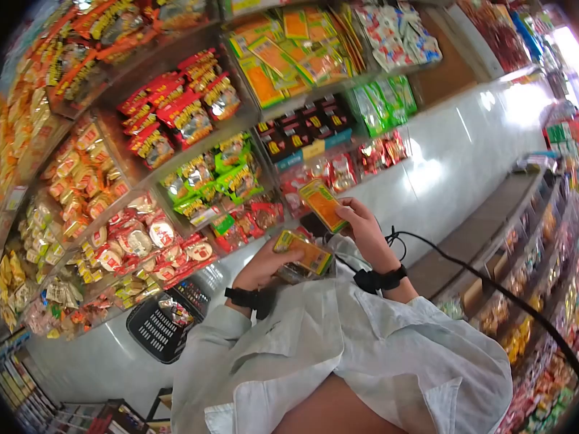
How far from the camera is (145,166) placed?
0.437 metres

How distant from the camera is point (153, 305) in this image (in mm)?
1253

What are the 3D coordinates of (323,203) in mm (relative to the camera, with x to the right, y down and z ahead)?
(69, -28, 453)

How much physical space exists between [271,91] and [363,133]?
371 millimetres

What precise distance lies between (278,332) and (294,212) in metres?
0.560

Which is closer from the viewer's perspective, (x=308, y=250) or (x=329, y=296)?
(x=329, y=296)

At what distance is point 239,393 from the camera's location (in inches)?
5.90

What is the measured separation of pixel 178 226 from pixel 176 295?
0.592 meters

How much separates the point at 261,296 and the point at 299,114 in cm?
51.4

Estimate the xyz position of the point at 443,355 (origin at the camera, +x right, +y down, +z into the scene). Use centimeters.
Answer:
(17.9, 16.2, 17.5)

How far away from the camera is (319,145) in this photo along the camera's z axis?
25.53 inches

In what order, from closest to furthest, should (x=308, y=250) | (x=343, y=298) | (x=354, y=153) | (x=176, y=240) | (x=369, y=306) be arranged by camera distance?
(x=369, y=306), (x=343, y=298), (x=308, y=250), (x=176, y=240), (x=354, y=153)

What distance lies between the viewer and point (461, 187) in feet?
5.028

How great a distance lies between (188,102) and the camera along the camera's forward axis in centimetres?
39.6

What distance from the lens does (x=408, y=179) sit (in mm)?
1516

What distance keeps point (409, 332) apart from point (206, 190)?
575 millimetres

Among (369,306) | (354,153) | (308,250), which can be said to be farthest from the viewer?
(354,153)

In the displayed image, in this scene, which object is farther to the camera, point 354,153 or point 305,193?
point 354,153

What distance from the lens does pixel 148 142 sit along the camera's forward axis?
0.394m

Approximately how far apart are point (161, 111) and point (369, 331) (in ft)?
1.911

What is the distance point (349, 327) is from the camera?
277 millimetres

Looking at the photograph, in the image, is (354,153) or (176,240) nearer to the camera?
(176,240)

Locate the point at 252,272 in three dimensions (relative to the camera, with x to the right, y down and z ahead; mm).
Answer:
(-78, 116, 453)
